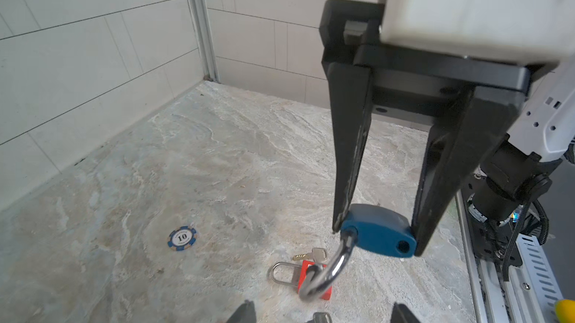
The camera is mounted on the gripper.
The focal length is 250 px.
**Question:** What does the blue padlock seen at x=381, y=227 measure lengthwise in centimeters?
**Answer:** About 3.5 centimeters

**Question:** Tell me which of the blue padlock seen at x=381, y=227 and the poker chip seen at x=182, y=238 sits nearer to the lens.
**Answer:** The blue padlock

